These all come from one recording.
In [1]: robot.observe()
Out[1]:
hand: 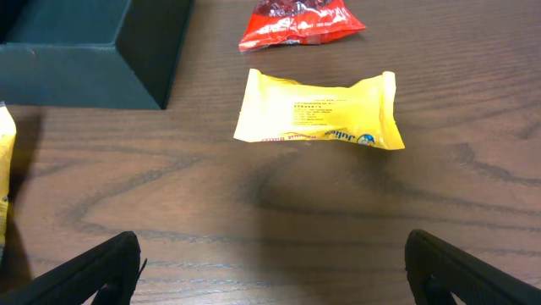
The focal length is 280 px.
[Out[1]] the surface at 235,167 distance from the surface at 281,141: 1.7 inches.
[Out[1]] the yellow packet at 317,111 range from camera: 8.2 inches.
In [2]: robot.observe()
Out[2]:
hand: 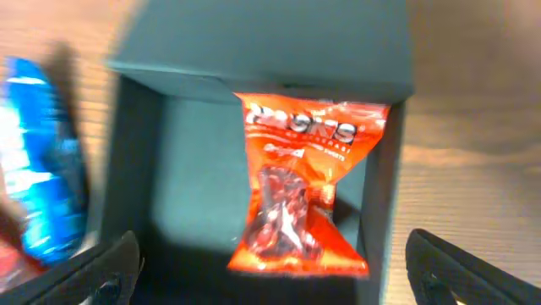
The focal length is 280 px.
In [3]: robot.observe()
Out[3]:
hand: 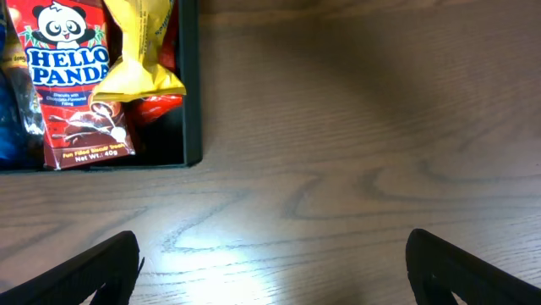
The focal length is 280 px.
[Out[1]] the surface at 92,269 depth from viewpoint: 2.9 inches.
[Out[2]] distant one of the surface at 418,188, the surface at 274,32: The surface at 418,188.
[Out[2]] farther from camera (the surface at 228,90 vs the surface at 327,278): The surface at 327,278.
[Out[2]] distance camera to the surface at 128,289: 3.6 inches.
